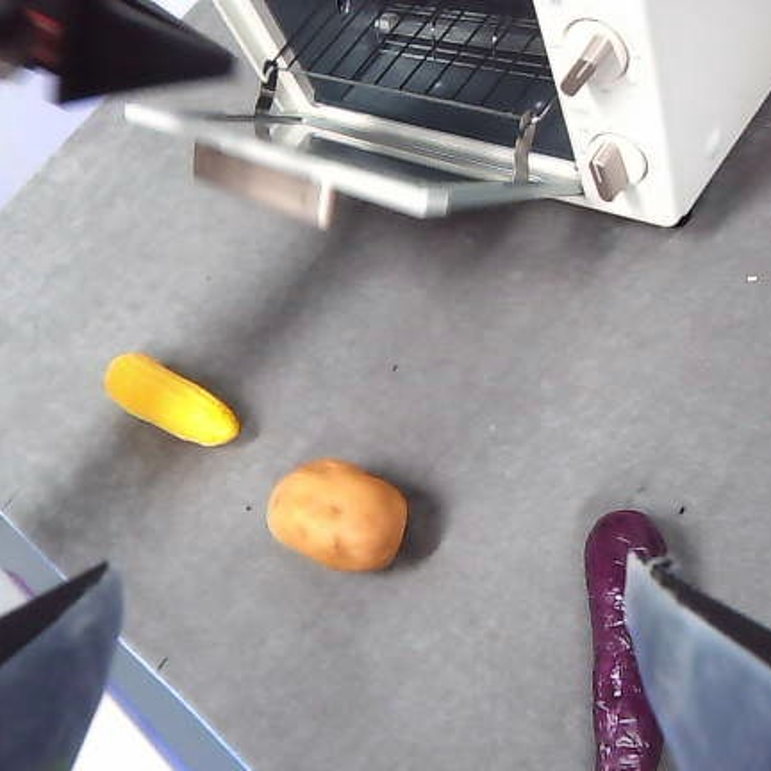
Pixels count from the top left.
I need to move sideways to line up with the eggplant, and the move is 111 mm right.
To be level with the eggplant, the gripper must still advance 186 mm.
